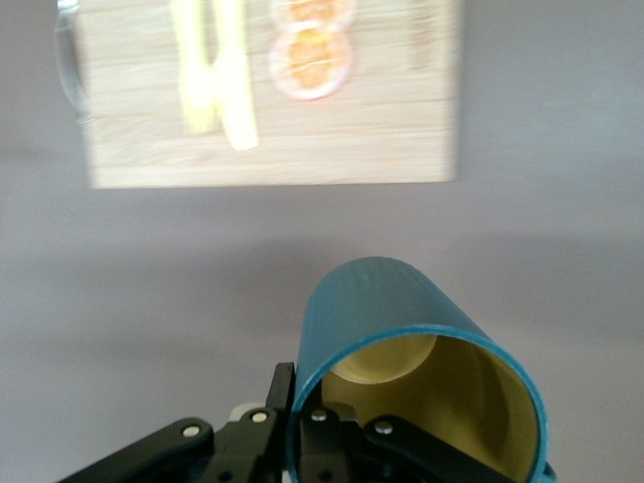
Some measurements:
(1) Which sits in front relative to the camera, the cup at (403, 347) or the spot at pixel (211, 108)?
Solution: cup at (403, 347)
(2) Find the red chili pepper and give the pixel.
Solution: No red chili pepper in this image.
